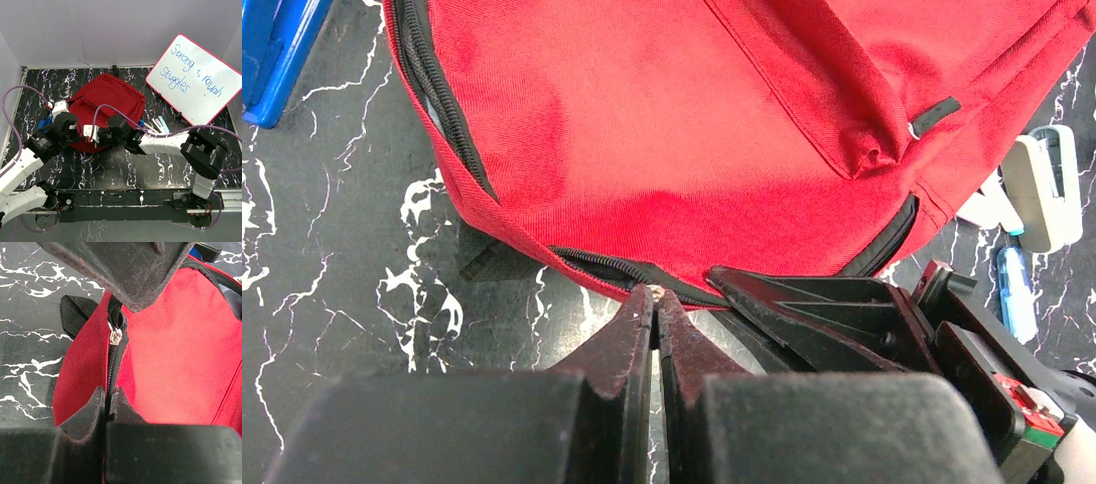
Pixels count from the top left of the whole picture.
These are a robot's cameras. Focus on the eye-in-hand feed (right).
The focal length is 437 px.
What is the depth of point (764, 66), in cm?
26.3
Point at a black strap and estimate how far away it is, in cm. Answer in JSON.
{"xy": [488, 260], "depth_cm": 28.4}
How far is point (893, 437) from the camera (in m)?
0.031
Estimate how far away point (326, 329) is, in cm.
26.4
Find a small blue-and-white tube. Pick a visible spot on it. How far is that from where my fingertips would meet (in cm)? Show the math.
Where the fingertips would meet: pixel (654, 298), depth ≈ 14.9 cm
Small blue-and-white tube: pixel (1016, 292), depth ≈ 38.0 cm
Forward = object depth - fingertip depth = 38.0 - 14.9 = 23.1 cm
Right of the fingertips ≈ 31.6 cm
Down from the fingertips ≈ 2.3 cm
Straight-line distance = √(forward² + right² + down²) = √(23.1² + 31.6² + 2.3²) = 39.2 cm
